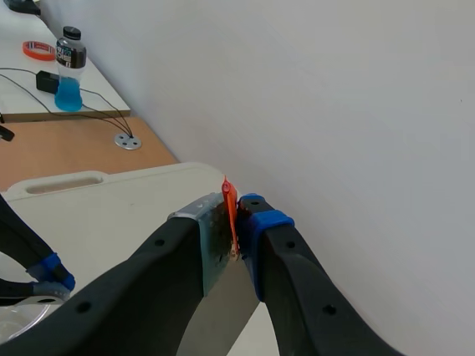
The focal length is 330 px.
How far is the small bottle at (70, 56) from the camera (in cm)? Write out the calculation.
Physical size: about 22.0 cm
Edge pixels: (70, 110), (71, 27)
Size in the image = sqrt((71 - 70)^2 + (110 - 27)^2) = 83 px
Distance = focal length * physical size / size in the image = 330 * 22.0 / 83 = 87.5 cm
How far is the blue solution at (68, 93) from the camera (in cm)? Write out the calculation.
Physical size: about 9.0 cm
Edge pixels: (68, 77), (68, 110)
Size in the image = 110 - 77 = 33 px
Distance = focal length * physical size / size in the image = 330 * 9.0 / 33 = 90.0 cm
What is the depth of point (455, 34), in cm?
45.7
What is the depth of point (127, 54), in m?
1.016
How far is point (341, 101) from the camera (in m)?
0.592
